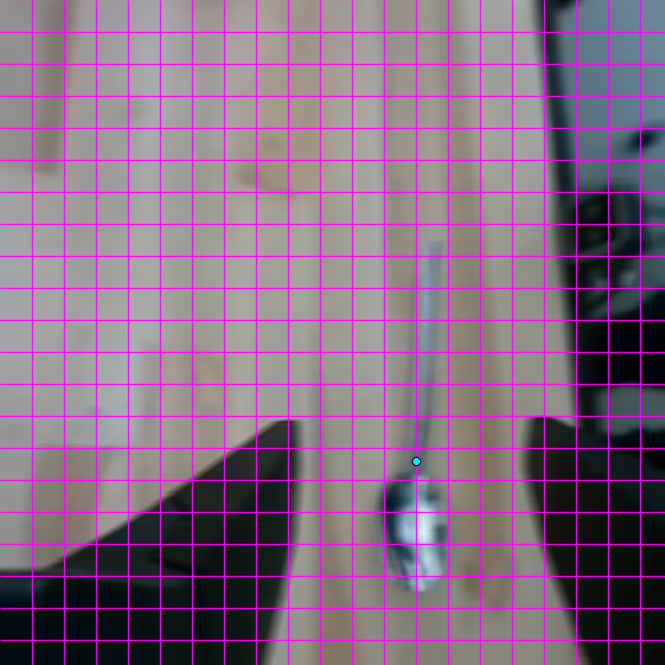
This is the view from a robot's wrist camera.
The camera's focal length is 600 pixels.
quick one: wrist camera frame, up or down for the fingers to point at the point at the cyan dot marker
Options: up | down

down

